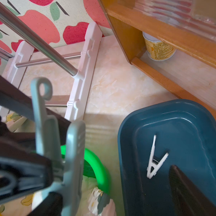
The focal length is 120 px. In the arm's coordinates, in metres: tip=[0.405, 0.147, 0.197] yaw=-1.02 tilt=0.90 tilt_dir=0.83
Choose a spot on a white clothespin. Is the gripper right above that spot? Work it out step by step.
White clothespin: at (154, 158)
Going straight down, the gripper lands at: (152, 163)
Offset right in the picture ≈ 0.003 m
Offset up in the picture ≈ 0.009 m
Picture right, in the arm's axes = (cos(yaw), sin(yaw)) = (cos(-1.02), sin(-1.02)) = (0.523, -0.852)
Picture up, in the arm's axes = (-sin(yaw), cos(yaw)) = (0.852, 0.523)
Move = offset right · picture right + offset up · picture up = 0.003 · (0.523, -0.852) + 0.009 · (0.852, 0.523) = (0.009, 0.002) m
Goal = tip + move = (0.405, 0.147) + (0.009, 0.002) = (0.414, 0.149) m
Length of the move = √(0.009² + 0.002²) = 0.009 m
Lined up (within 0.02 m)? 0.009 < 0.02, so yes
